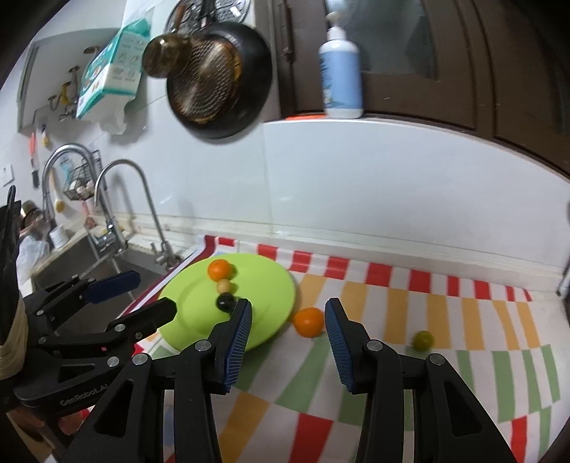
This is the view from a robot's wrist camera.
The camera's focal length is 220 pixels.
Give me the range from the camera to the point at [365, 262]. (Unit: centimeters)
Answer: Approx. 35.5 cm
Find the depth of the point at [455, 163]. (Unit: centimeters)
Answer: Approx. 23.5 cm
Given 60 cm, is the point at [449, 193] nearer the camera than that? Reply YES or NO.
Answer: YES
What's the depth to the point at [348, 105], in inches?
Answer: Approx. 10.4 in
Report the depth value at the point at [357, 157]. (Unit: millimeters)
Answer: Approx. 292 mm
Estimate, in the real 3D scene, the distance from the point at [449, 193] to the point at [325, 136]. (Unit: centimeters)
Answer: Approx. 21.0 cm
